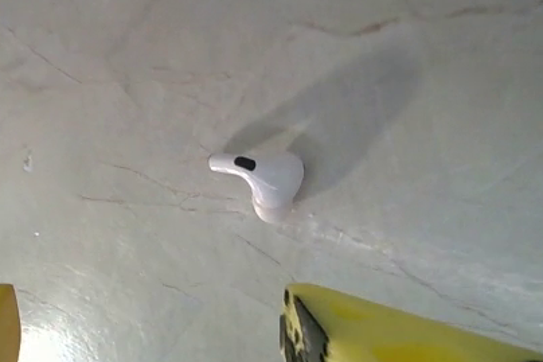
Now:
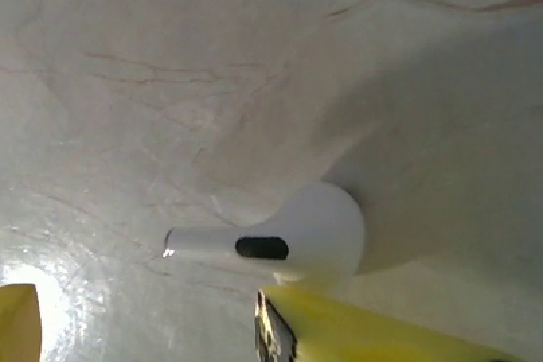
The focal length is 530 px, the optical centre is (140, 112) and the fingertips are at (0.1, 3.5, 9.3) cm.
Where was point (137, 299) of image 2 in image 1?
[171, 234]
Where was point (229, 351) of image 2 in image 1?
[231, 259]
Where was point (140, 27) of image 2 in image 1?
[186, 50]
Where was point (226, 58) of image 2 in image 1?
[234, 65]
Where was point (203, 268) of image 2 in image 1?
[218, 200]
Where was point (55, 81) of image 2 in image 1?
[130, 86]
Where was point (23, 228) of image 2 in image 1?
[93, 194]
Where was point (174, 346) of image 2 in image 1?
[195, 266]
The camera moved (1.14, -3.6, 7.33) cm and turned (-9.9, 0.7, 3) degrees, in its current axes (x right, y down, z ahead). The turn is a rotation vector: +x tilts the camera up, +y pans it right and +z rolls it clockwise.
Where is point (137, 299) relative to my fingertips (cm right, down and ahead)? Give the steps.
Same point in image 1: (171, 234)
Lens distortion: small
Corrected for the turn = (171, 234) rotated by (9.9, -0.7, -3) degrees = (168, 139)
Parallax in y = 139 − 299 = -160 px
Pixels from centre = 139 − 112 = 27 px
Depth = (focal length × move down − pixels from centre × move ahead) ÷ parallax = (530 × (-3.6) − 27 × 7.33) ÷ (-160) = (-1908 − 197.91) ÷ (-160) = -2105.91 ÷ (-160) = 13.2 cm
Right of the camera = (x − centre x) × depth ÷ focal length = (137 − 140) × 13.2 ÷ 530 = -0.1 cm
Down from the camera = (y − centre y) × depth ÷ focal length = (299 − 112) × 13.2 ÷ 530 = 4.7 cm
From the fingertips = (right, down, depth) − fingertips = (-0.1, 4.7, 13.2) − (0.1, 3.5, 9.3) = (-0.2, 1.2, 3.9) cm
Between the fingers? no
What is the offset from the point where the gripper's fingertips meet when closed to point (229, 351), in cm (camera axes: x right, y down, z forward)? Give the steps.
Same point in image 1: (231, 259)
Lens distortion: small
Corrected for the turn = (231, 259) rotated by (9.9, -0.7, -3) degrees = (227, 159)
Parallax in y = 159 − 351 = -192 px
Pixels from centre = 159 − 112 = 47 px
Depth = (focal length × move down − pixels from centre × move ahead) ÷ parallax = (530 × (-3.6) − 47 × 7.33) ÷ (-192) = (-1908 − 344.51) ÷ (-192) = -2252.51 ÷ (-192) = 11.7 cm
Right of the camera = (x − centre x) × depth ÷ focal length = (229 − 140) × 11.7 ÷ 530 = 2.0 cm
Down from the camera = (y − centre y) × depth ÷ focal length = (351 − 112) × 11.7 ÷ 530 = 5.3 cm
From the fingertips = (right, down, depth) − fingertips = (2.0, 5.3, 11.7) − (0.1, 3.5, 9.3) = (1.9, 1.8, 2.4) cm
Between the fingers? no
